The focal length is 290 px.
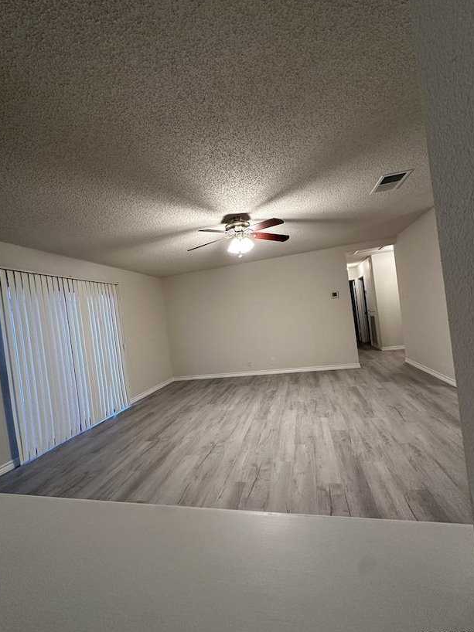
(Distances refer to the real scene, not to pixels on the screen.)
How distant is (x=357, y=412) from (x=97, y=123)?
363 cm

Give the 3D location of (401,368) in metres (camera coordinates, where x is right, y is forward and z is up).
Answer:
(3.05, 5.40, -0.97)

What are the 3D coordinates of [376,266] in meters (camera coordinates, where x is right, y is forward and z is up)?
(3.46, 7.25, 1.23)

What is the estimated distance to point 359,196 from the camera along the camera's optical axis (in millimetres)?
3151

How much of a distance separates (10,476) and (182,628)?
3401 millimetres

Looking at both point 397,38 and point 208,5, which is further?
point 397,38

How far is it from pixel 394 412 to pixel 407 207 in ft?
8.42

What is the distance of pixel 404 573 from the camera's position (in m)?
0.50

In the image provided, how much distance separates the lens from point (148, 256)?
15.5 feet

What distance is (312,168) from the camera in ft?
7.77

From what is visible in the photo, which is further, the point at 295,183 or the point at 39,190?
the point at 295,183

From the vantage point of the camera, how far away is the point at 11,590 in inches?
22.2

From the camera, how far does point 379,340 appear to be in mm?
7513

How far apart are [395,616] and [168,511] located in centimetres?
55

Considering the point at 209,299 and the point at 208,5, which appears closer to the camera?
the point at 208,5

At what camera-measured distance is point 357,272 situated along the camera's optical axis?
9011mm

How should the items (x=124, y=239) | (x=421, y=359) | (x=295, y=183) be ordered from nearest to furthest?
1. (x=295, y=183)
2. (x=124, y=239)
3. (x=421, y=359)

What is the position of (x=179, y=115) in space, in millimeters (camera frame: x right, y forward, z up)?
(-308, 1589, 1081)

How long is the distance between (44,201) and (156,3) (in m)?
1.87

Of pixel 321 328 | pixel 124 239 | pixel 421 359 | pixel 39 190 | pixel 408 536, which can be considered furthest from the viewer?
pixel 321 328

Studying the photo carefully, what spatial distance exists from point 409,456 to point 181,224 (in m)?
3.14

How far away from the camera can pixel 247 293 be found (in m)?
6.33

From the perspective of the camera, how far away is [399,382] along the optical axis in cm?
455
